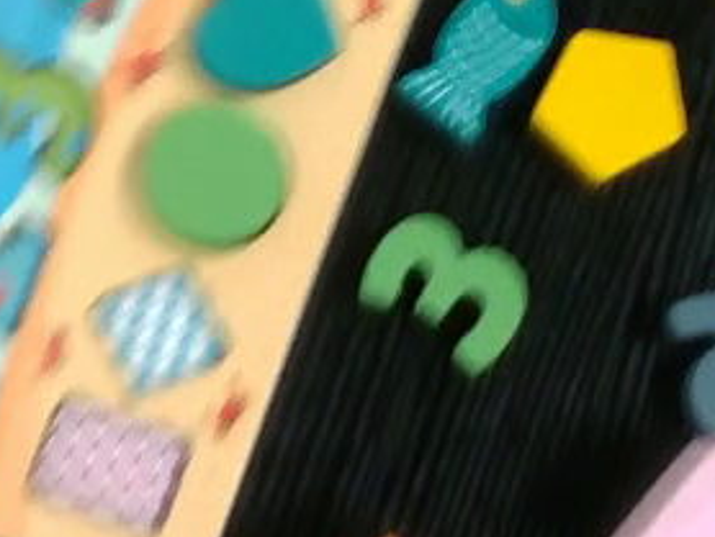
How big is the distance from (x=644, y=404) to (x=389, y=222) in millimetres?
73

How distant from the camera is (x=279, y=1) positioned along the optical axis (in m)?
0.371

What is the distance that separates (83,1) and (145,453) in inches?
4.26

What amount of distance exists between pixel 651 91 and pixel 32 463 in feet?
0.547

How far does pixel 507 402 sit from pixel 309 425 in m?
0.046

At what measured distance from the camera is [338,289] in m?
0.366

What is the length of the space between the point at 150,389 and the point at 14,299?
0.124ft

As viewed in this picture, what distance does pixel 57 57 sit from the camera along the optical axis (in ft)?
1.233

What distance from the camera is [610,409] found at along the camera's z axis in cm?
35.6

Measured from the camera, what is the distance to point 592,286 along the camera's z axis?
360 millimetres

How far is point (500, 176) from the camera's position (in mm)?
367

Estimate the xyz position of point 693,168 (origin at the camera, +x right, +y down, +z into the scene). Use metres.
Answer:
(0.079, -0.024, 0.363)

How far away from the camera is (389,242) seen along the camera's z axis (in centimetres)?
36.4

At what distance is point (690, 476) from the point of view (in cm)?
33.7

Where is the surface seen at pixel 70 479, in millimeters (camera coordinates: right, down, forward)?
(-65, 48, 363)

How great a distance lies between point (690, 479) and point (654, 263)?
5.3 cm

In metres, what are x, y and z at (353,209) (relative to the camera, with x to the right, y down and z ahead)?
(-0.001, -0.014, 0.369)

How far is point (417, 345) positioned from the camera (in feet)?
1.184
